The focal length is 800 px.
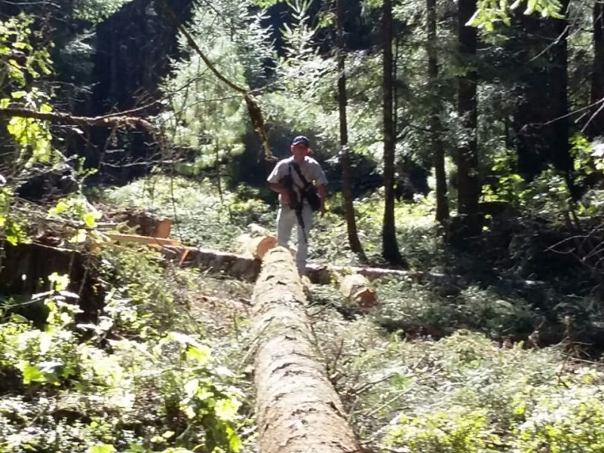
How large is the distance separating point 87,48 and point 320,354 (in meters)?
18.9

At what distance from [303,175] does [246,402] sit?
5357 millimetres

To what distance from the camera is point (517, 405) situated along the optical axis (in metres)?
6.11

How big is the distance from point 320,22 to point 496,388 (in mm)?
8642

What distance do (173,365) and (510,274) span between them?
930cm

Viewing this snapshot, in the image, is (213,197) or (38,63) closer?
(38,63)

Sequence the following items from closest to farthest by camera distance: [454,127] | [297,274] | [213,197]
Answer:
[297,274]
[454,127]
[213,197]

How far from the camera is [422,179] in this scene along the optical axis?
1076 inches

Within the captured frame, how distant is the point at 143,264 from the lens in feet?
27.2

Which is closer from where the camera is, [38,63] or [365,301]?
[38,63]

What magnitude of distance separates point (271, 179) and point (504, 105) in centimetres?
749

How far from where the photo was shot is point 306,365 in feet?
19.7

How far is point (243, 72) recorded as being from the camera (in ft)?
77.3

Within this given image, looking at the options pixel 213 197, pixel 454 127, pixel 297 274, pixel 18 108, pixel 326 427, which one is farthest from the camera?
pixel 213 197

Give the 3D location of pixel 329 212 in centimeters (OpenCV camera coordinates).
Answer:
(71, -35, 2095)

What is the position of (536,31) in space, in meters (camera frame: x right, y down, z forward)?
(5.05, -4.20, 17.42)

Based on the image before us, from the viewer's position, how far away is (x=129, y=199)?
760 inches

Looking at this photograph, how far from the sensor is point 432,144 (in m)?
16.3

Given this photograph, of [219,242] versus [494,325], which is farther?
[219,242]

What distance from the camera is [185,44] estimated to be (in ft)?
55.2

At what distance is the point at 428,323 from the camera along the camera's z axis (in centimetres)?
1081

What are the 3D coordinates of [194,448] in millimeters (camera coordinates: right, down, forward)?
(-671, 1379, 4971)

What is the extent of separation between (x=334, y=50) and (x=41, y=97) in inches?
436
